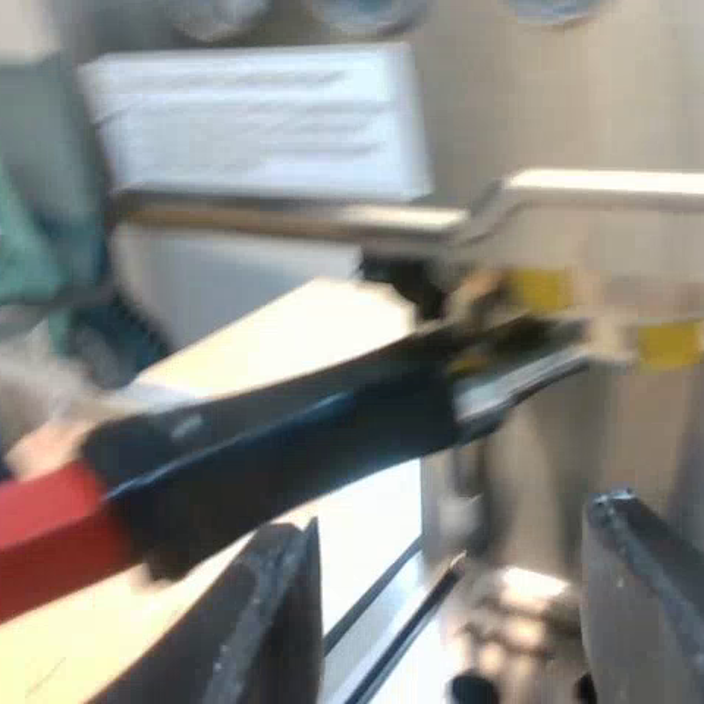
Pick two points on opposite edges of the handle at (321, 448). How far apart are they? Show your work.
Actual size ≈ 7.2 cm
Opposite edges: (115, 508), (453, 410)
Apparent size = √((453 - 115)² + (508 - 410)²) = 352 px
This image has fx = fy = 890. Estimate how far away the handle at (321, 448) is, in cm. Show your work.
Depth = focal length · actual size / apparent size = 890 · 7.2 / 352 = 18.2 cm
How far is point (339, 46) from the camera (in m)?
0.150
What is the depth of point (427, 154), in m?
0.151
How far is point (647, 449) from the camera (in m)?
0.286
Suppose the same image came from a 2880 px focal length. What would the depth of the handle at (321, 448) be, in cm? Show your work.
Depth = focal length · actual size / apparent size = 2880 · 7.2 / 352 = 58.9 cm
